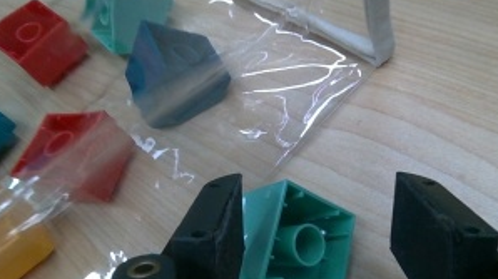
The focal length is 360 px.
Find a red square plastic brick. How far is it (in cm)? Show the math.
Position in the image: (32, 35)
Edges: (17, 62), (61, 18)
Apparent size = √((61 - 17)² + (62 - 18)²) = 62 px
Physical size ≈ 3.0 cm
Distance = focal length · physical size / apparent size = 360 · 3.0 / 62 = 17.4 cm
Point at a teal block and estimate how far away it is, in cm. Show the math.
Position in the image: (127, 0)
Edges: (91, 15), (166, 15)
Apparent size = 166 - 91 = 75 px
Physical size ≈ 3.8 cm
Distance = focal length · physical size / apparent size = 360 · 3.8 / 75 = 18.2 cm
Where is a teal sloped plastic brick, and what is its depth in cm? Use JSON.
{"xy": [298, 226], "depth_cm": 11.3}
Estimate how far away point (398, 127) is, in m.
0.147
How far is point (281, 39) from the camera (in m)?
0.178
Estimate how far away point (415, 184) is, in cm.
9.0
